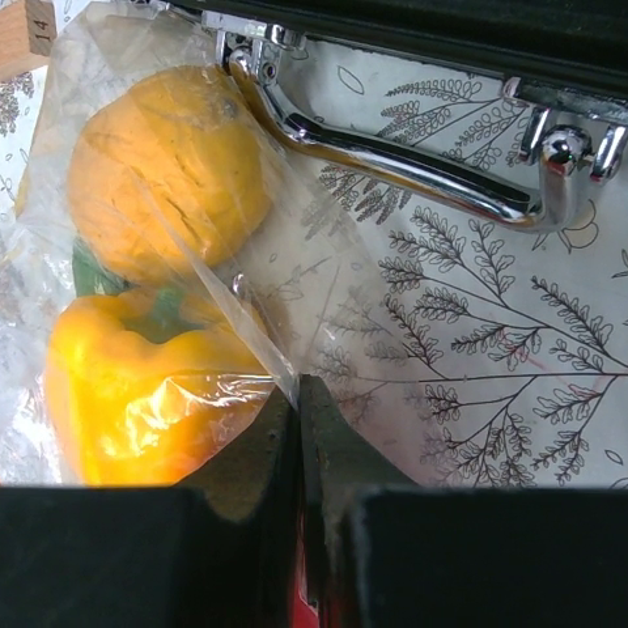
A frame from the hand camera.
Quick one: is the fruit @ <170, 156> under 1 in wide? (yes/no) no
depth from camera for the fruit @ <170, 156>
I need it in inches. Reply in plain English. The fruit @ <170, 156> appears at a camera distance of 6.4 in.
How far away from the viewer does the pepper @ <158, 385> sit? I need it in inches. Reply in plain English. The image puts the pepper @ <158, 385> at a depth of 5.8 in.
